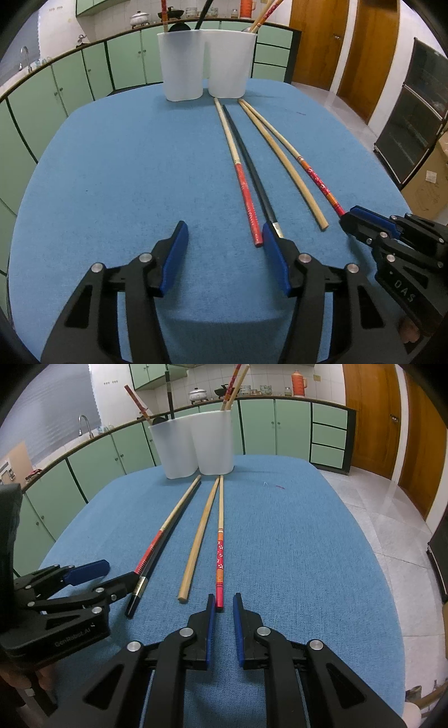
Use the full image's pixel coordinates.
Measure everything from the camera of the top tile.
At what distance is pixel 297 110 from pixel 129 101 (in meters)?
0.317

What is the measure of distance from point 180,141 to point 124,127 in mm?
102

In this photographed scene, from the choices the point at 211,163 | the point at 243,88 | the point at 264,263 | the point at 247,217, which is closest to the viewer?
the point at 264,263

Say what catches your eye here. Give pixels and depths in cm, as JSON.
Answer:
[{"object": "blue table", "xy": [112, 168], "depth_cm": 16.0}, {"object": "black chopstick", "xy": [257, 182], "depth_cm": 15.3}, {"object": "white twin-cup holder", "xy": [228, 64], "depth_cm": 22.2}, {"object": "red-ended chopstick", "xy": [246, 196], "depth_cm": 14.2}]

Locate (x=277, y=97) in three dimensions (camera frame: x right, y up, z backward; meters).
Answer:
(0.101, 0.168, -0.295)

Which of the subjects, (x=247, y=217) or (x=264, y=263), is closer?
(x=264, y=263)

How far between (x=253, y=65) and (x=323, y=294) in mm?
1978

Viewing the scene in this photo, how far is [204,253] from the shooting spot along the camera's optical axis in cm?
11.4

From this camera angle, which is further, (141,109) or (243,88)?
(243,88)

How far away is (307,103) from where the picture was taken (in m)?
0.299

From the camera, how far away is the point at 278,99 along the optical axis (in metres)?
0.292

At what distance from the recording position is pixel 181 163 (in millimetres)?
168

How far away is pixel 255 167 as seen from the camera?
0.554 ft

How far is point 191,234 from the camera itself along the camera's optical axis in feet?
0.403

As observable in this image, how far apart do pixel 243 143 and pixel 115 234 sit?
15.7cm

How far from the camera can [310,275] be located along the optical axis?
6.3cm

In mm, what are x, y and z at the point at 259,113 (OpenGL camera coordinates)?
(52, 108, -244)

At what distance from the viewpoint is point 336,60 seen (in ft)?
5.538
